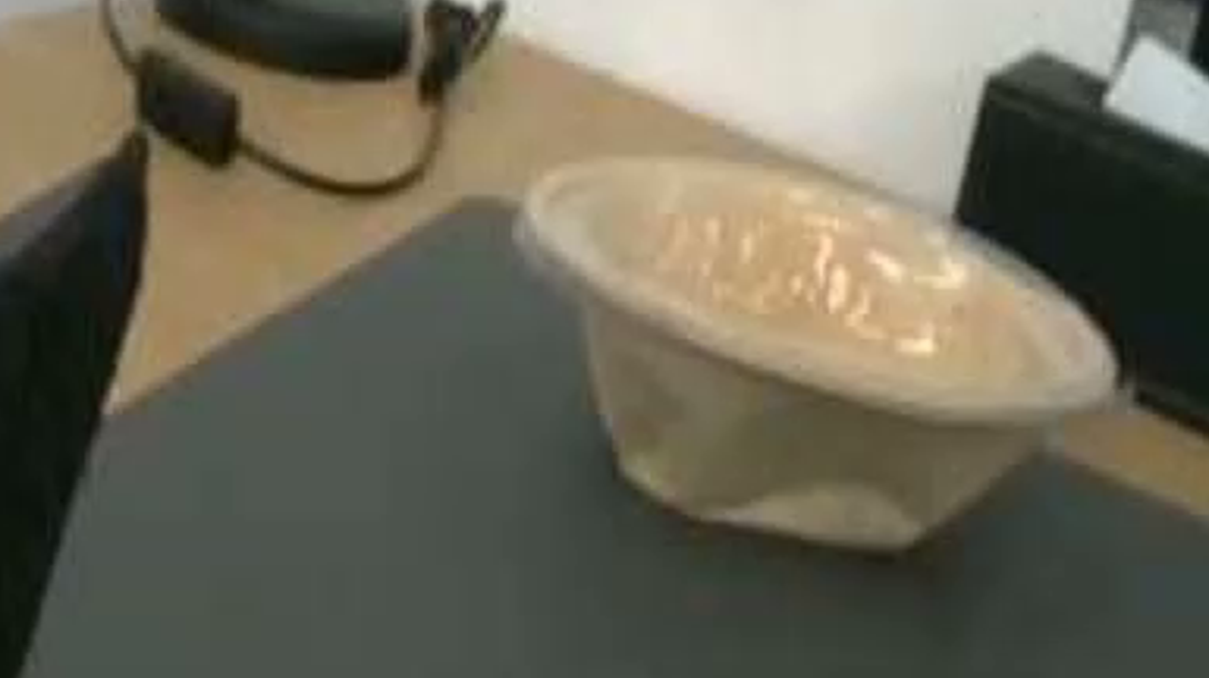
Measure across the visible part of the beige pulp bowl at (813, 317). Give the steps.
True size ≈ 12.0 cm
Edges: (769, 528), (841, 190)
Size in the image = √((841 − 769)² + (528 − 190)²) = 346 px
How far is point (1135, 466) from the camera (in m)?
0.68
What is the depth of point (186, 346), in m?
0.55
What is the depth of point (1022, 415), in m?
0.49
